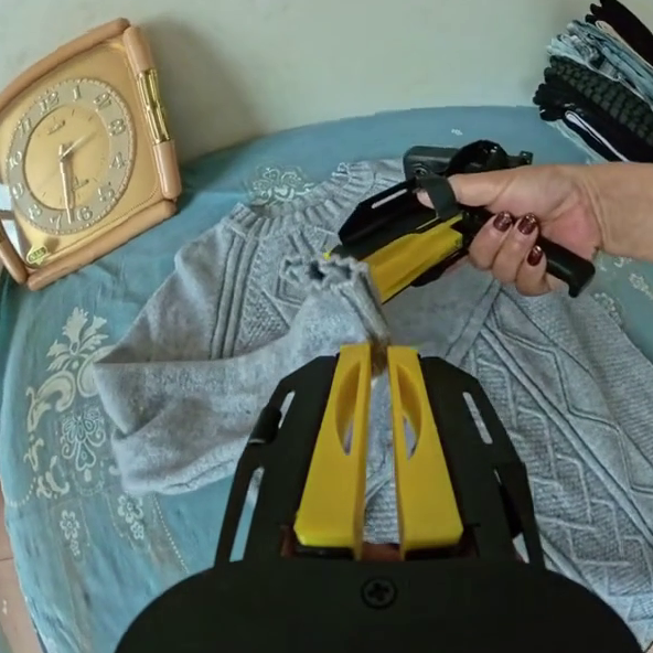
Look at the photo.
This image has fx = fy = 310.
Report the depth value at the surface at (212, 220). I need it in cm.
57.3 centimeters

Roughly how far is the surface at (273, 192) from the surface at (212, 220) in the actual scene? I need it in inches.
5.0 inches

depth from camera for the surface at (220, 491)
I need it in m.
0.335 meters

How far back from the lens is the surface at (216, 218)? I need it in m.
0.572 meters

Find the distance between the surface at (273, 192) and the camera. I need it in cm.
58.8 centimeters

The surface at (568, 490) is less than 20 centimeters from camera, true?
no

